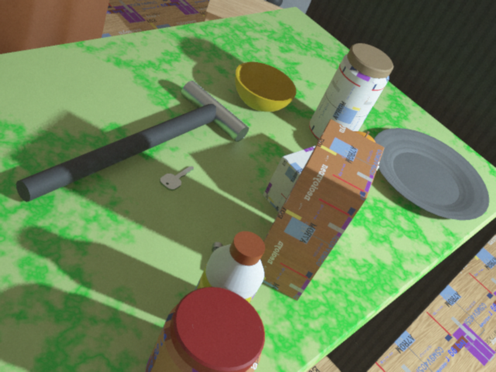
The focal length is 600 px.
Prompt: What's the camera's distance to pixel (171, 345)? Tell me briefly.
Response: 0.489 m, roughly.

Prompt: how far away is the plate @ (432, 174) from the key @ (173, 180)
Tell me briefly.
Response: Around 0.430 m.

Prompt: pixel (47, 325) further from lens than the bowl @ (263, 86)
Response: Nope

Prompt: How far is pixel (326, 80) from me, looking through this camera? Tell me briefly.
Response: Approximately 1.047 m.

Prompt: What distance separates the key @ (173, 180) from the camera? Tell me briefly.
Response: 0.737 m from the camera.

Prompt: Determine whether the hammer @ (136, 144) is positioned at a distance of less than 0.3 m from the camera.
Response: Nope

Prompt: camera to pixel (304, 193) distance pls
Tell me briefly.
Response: About 0.584 m from the camera.

